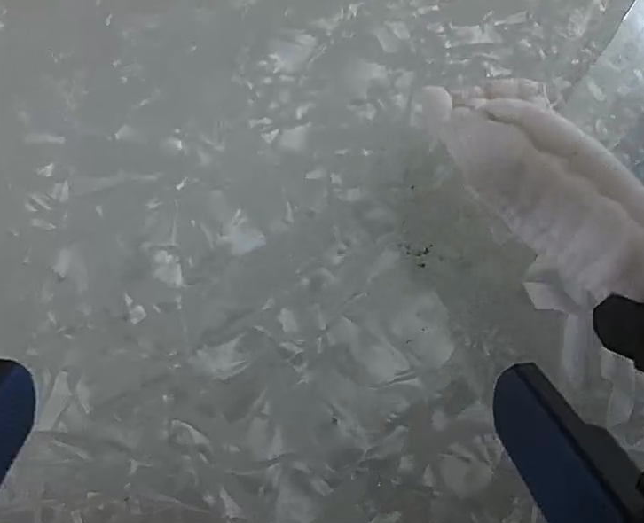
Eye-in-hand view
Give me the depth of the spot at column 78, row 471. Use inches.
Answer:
5.8
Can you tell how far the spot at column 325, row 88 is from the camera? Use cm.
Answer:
22.8
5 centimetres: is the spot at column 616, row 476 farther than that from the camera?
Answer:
Yes.
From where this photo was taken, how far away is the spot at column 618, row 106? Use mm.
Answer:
271
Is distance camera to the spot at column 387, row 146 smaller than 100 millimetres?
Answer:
No.
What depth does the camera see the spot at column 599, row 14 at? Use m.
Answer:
0.312
